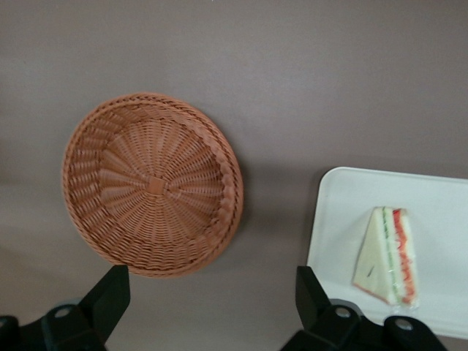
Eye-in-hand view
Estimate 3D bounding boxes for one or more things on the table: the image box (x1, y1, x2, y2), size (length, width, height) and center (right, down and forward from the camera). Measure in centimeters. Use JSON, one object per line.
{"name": "round wicker basket", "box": [62, 93, 244, 277], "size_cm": [27.9, 27.9, 5.9], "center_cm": [-12.6, 1.9, 46.1]}

